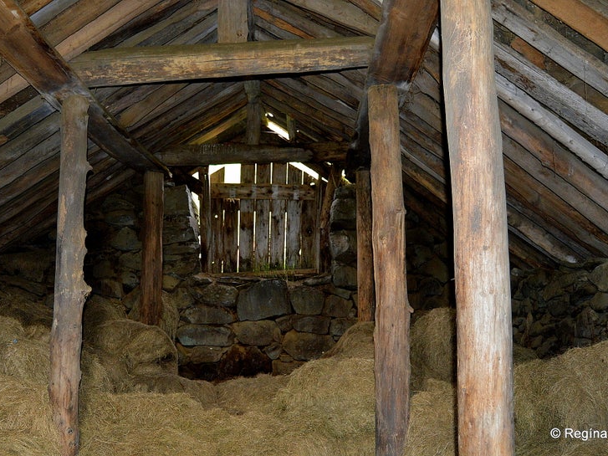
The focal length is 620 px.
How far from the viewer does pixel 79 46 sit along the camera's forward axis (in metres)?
4.00

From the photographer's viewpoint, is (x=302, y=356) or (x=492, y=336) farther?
(x=302, y=356)

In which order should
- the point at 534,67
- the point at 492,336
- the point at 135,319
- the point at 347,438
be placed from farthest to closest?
the point at 135,319 → the point at 347,438 → the point at 534,67 → the point at 492,336

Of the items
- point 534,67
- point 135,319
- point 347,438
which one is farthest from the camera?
point 135,319

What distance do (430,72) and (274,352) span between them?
4.55 metres

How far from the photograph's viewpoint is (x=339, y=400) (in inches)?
178

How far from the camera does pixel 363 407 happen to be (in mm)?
4425

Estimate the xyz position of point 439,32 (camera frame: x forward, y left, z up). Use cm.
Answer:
(371, -80, 116)

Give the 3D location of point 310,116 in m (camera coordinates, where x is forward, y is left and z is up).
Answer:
(6.75, -0.07, 1.21)

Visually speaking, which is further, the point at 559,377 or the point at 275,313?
the point at 275,313

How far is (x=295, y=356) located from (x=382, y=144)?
169 inches

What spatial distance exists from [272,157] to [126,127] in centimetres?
196

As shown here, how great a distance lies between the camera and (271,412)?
492cm

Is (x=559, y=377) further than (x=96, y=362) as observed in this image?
No

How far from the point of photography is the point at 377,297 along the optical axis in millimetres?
4054

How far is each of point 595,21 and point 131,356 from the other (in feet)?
15.7

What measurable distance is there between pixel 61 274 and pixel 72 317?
11.3 inches

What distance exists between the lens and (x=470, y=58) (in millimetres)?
2418

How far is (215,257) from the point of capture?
27.5ft

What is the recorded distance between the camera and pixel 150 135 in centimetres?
604

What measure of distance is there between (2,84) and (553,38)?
11.0 ft

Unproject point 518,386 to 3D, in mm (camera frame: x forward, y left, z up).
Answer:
(4123, -1410, -1047)

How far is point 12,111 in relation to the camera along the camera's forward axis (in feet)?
14.3
